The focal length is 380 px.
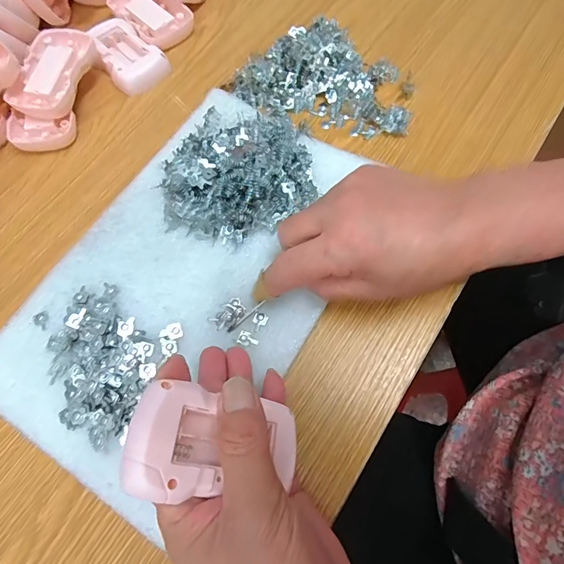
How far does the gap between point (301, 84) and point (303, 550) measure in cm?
35.4

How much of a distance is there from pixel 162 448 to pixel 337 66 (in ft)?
1.134

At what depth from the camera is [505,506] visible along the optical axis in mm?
280

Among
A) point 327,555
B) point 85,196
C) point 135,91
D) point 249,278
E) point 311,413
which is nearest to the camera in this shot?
point 327,555

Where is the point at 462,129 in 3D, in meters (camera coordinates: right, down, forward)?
(0.165, -0.139, 0.350)

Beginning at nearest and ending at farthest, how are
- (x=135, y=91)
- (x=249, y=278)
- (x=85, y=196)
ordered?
(x=249, y=278) → (x=85, y=196) → (x=135, y=91)

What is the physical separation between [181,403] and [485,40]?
45.5 cm

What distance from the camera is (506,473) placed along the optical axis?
28.7 cm

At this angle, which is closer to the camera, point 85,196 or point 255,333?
point 255,333

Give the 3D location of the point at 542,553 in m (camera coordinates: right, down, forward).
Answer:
(0.157, 0.164, 0.231)

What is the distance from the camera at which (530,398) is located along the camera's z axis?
0.999 ft

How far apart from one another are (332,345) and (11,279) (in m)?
0.250

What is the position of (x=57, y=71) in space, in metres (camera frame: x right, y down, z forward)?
(-0.199, -0.187, 0.340)

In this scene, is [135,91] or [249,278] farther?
[135,91]

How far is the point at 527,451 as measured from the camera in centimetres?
26.9

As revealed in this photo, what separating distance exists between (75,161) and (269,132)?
6.82 inches

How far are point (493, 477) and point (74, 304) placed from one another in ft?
1.101

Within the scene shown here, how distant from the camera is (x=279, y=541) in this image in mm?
153

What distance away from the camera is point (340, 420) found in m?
0.256

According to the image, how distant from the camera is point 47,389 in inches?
10.12

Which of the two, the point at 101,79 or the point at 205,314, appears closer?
the point at 205,314

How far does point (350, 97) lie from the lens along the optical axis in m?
0.355

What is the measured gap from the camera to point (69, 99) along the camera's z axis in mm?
329
